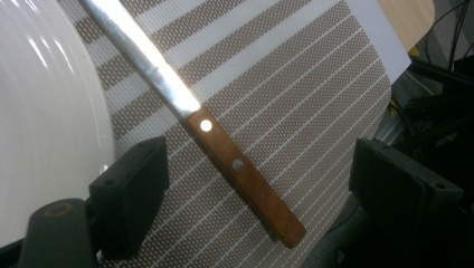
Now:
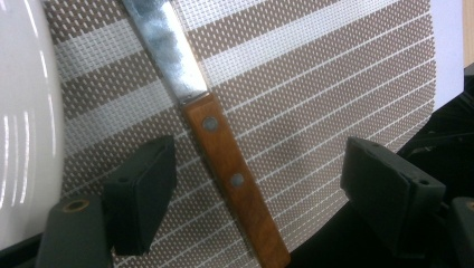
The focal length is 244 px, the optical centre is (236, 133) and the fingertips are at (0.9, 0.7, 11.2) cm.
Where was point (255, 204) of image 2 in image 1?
[258, 183]
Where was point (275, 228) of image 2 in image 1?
[283, 204]
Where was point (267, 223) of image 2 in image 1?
[274, 198]
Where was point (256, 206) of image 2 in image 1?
[259, 184]
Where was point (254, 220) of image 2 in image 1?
[261, 196]
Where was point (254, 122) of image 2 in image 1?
[241, 121]
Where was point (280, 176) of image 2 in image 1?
[275, 161]
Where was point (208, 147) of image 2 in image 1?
[210, 145]
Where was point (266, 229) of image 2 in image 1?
[274, 203]
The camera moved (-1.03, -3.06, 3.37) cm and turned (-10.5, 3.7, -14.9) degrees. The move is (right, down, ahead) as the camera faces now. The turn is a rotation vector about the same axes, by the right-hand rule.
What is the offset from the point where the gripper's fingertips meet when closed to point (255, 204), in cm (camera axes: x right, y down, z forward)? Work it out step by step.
In image 1: (258, 183)
Lens distortion: small
With the camera's turn undone = (258, 183) rotated by (10.5, -3.7, 14.9) degrees = (234, 140)
Parallax in y = 140 − 204 = -64 px
Pixels from centre = 140 − 133 = 7 px
Depth = (focal length × move down − pixels from centre × move ahead) / parallax = (244 × (-3.06) − 7 × 3.37) / (-64) = (-746.64 − 23.59) / (-64) = -770.23 / (-64) = 12.0 cm
Right of the camera = (x − centre x) × depth / focal length = (255 − 236) × 12.0 / 244 = 0.9 cm
Down from the camera = (y − centre y) × depth / focal length = (204 − 133) × 12.0 / 244 = 3.5 cm
From the fingertips = (right, down, depth) − fingertips = (0.9, 3.5, 12.0) − (0.9, 0.7, 11.2) = (0.0, 2.8, 0.8) cm
If I closed now, would that point be between the fingertips? no
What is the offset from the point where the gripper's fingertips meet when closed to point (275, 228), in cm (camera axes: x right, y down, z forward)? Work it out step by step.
In image 1: (283, 204)
Lens distortion: small
With the camera's turn undone = (283, 204) rotated by (10.5, -3.7, 14.9) degrees = (252, 165)
Parallax in y = 165 − 228 = -63 px
Pixels from centre = 165 − 133 = 32 px
Depth = (focal length × move down − pixels from centre × move ahead) / parallax = (244 × (-3.06) − 32 × 3.37) / (-63) = (-746.64 − 107.84) / (-63) = -854.48 / (-63) = 13.6 cm
Right of the camera = (x − centre x) × depth / focal length = (275 − 236) × 13.6 / 244 = 2.2 cm
Down from the camera = (y − centre y) × depth / focal length = (228 − 133) × 13.6 / 244 = 5.3 cm
From the fingertips = (right, down, depth) − fingertips = (2.2, 5.3, 13.6) − (0.9, 0.7, 11.2) = (1.3, 4.6, 2.4) cm
If I closed now, would that point be between the fingertips? no
